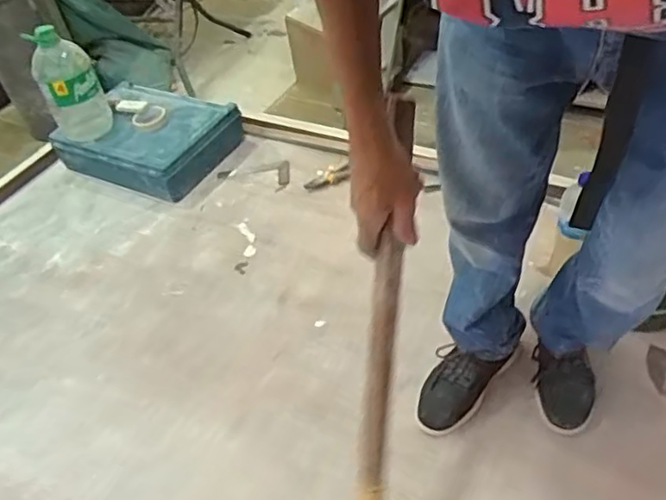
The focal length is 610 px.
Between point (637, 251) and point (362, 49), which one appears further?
point (637, 251)

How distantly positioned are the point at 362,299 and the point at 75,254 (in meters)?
0.771

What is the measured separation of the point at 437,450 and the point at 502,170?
22.66 inches

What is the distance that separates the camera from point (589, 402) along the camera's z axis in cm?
109.1

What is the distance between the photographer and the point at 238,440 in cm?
115.1

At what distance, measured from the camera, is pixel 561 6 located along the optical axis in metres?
0.289

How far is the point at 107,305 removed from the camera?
4.681 ft

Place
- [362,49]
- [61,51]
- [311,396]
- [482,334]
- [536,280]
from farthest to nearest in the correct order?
[61,51]
[536,280]
[311,396]
[482,334]
[362,49]

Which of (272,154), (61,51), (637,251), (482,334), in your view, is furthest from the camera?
(272,154)

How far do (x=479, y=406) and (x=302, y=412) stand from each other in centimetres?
33.3

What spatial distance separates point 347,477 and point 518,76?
775 mm

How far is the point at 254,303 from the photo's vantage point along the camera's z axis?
1402 mm

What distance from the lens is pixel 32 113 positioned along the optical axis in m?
2.390

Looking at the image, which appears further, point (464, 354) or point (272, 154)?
point (272, 154)

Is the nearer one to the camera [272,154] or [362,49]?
[362,49]

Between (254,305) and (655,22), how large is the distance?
117.7 cm

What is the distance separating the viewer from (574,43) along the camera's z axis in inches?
20.99

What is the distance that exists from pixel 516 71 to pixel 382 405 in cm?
37.2

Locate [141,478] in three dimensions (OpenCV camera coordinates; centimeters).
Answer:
(-35.2, 42.0, 111.7)

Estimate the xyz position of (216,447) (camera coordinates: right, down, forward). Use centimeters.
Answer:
(-21.8, 37.1, 114.4)

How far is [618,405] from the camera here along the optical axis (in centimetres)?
111.4

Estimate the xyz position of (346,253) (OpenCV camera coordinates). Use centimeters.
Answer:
(3.1, 0.9, 141.9)

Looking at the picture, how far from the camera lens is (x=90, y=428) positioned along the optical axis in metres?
1.198
